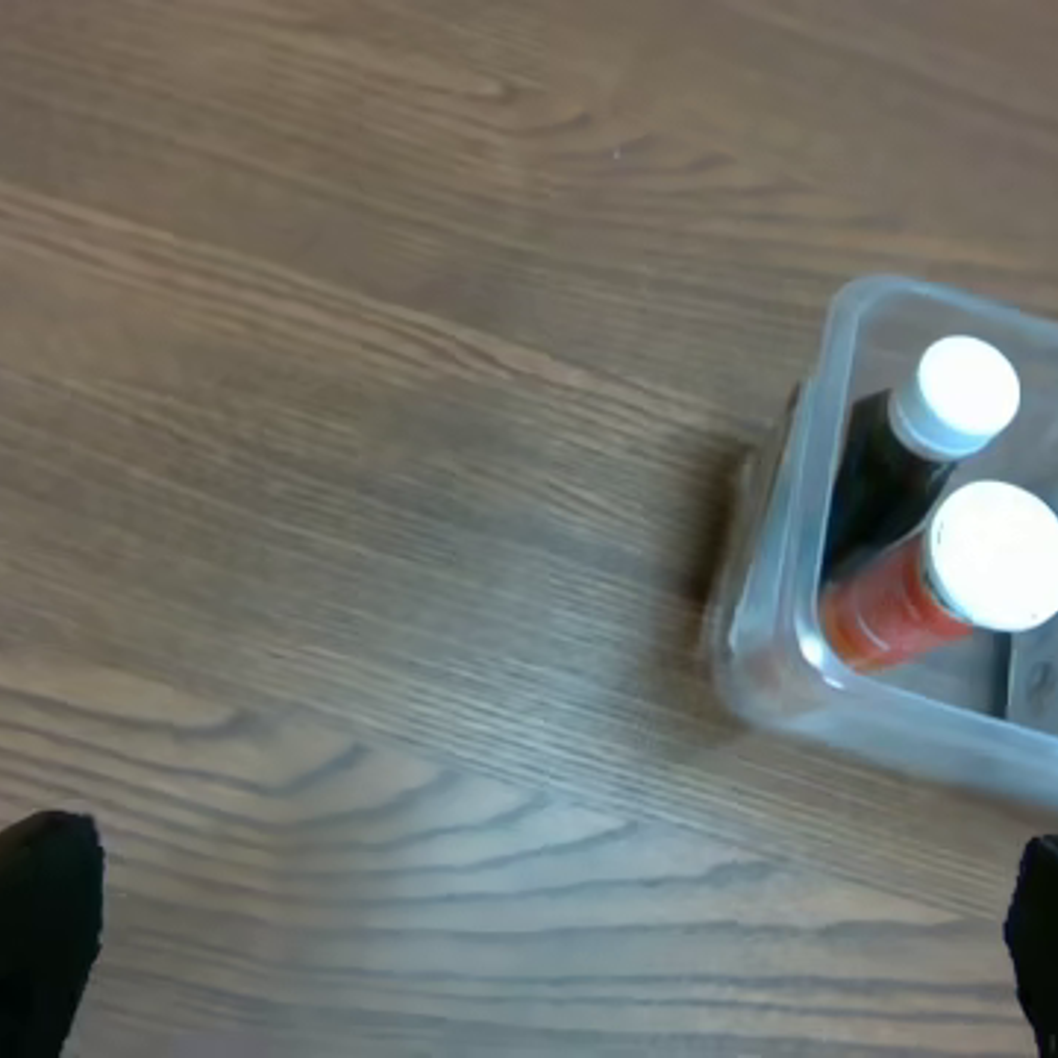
Could you tell me whether the white ribbed cap at [956, 398] would fit into a gap 2 cm wide?
(A) Yes
(B) No
Answer: B
What distance separates the white ribbed cap at [956, 398] from the camera?
(A) 37.8 cm
(B) 17.1 cm
(C) 25.4 cm
Answer: C
